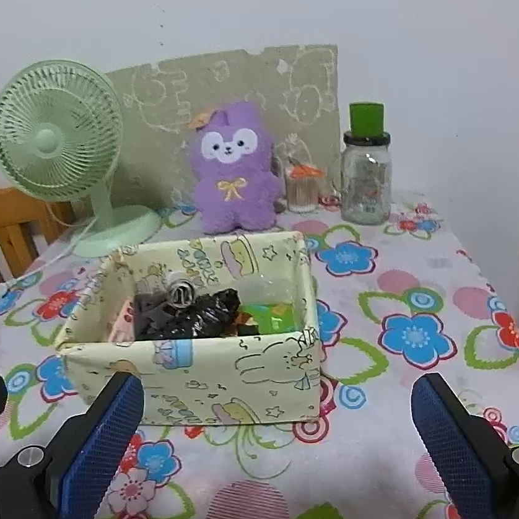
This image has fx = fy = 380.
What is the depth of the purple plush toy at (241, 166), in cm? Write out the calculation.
Actual span: about 12.6 cm
Opposite edges: (193, 171), (271, 163)
Apparent span = sqrt((271 - 193)^2 + (171 - 163)^2) = 78 px
Distance = focal length * actual span / apparent span = 380 * 12.6 / 78 = 61.4 cm
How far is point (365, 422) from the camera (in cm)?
28.8
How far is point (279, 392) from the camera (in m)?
0.264
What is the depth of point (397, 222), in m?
0.590
